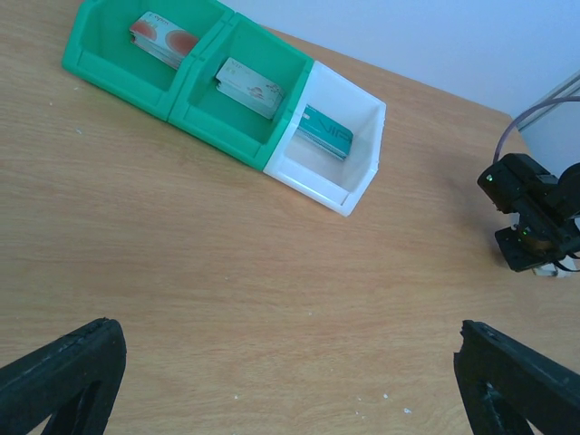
The range from the camera to point 155,418 is 28.4 cm.
The straight-line distance between point 325,411 and point 155,418 is 15.8 cm.
In this image, the depth of point 237,191 is roughly 42.2 cm.
